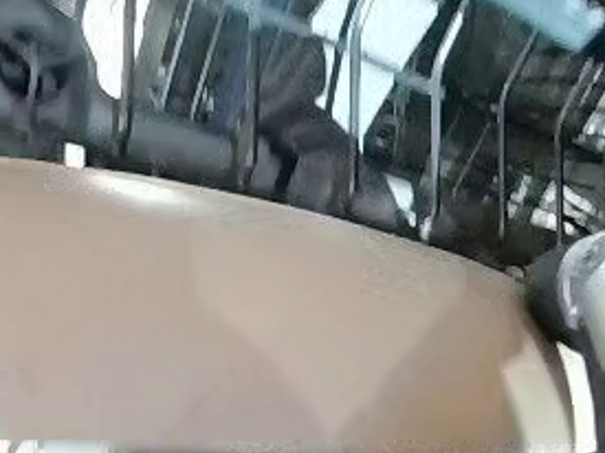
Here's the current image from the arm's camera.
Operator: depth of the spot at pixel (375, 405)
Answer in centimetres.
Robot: approx. 9.1 centimetres
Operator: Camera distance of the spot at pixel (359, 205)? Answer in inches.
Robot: approx. 9.6 inches
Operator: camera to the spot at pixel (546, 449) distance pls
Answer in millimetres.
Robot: approx. 95 millimetres
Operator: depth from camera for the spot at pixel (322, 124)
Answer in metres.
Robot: approx. 0.241 metres
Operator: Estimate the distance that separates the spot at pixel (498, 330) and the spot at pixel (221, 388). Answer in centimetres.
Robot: approx. 4.6 centimetres
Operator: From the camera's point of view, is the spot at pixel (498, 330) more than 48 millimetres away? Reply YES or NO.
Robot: YES
